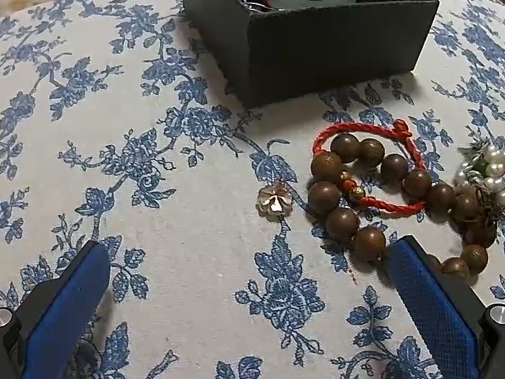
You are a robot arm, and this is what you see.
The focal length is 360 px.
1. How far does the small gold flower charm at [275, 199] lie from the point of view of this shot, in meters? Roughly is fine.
Approximately 0.15m.
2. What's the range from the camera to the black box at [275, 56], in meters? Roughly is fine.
Approximately 0.17m.
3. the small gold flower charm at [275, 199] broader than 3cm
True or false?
False.
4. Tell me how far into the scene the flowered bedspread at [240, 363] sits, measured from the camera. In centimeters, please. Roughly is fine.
Approximately 11cm.
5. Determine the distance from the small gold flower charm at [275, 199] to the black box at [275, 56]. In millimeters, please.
Approximately 68mm.
